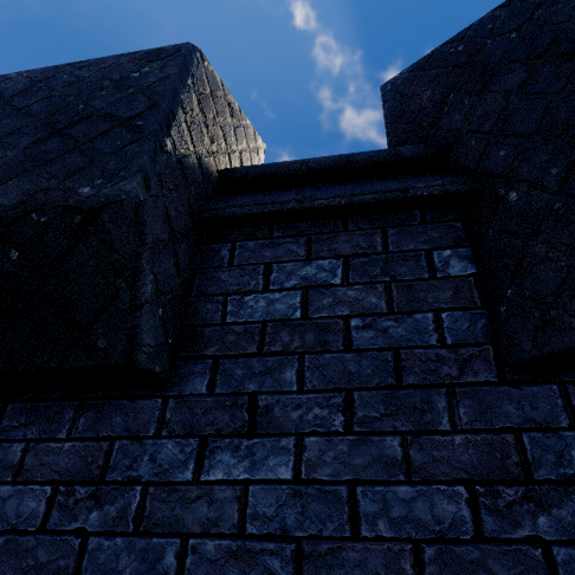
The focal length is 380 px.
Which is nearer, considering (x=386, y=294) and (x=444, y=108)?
(x=386, y=294)

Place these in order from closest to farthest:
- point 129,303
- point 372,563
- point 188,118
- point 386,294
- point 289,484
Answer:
point 372,563
point 289,484
point 129,303
point 386,294
point 188,118

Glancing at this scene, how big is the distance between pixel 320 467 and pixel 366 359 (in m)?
0.41

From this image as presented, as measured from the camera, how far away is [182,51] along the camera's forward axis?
204 cm

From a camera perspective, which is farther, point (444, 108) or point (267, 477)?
point (444, 108)

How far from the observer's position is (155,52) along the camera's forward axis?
210 cm

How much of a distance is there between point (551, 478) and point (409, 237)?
1.02 m

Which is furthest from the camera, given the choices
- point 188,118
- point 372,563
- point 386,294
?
point 188,118

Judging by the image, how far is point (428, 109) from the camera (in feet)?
6.95

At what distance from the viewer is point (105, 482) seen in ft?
5.10

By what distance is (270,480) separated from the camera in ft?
4.60

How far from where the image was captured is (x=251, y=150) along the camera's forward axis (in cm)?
291

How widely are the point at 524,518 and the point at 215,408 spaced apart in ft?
3.62

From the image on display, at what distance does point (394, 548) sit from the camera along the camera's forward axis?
122 centimetres

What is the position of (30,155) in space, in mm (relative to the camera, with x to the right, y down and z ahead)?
(-1195, -627, 1844)

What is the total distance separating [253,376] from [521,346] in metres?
1.02

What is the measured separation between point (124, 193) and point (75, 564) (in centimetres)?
131

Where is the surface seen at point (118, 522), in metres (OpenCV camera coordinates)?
(-0.58, 0.81, 1.48)

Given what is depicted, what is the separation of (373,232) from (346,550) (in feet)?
4.00

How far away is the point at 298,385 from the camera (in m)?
1.53

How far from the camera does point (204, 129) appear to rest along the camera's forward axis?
2.10 metres

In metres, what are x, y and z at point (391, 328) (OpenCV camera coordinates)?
(0.43, 0.16, 1.54)
